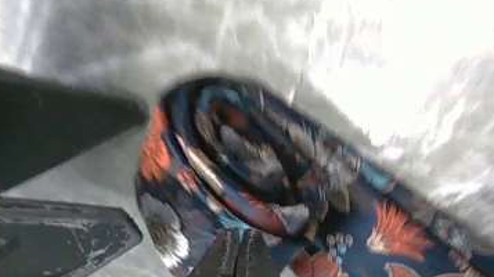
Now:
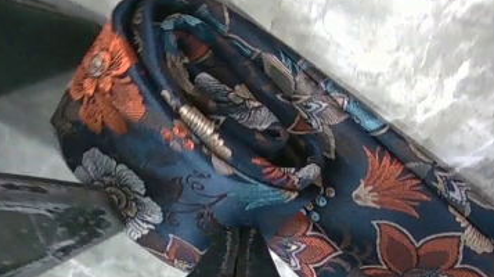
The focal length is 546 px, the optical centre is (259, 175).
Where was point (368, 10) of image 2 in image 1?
[375, 61]
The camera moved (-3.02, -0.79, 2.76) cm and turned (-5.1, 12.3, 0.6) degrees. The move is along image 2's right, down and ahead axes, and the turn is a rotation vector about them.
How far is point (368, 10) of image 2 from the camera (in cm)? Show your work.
Match in image 1: (375, 61)
Lens distortion: small
Corrected for the turn = (375, 61) rotated by (5.1, -12.3, -0.6) degrees = (256, 12)
Disparity in x = 256 - 368 = -112 px
Pixels from centre = 256 - 259 = -3 px
Depth = (focal length · move right - pixels from centre · move ahead) / disparity = (546 · (-3.02) - (-3) · 2.76) / (-112) = (-1648.92 - (-8.28)) / (-112) = -1640.64 / (-112) = 14.6 cm
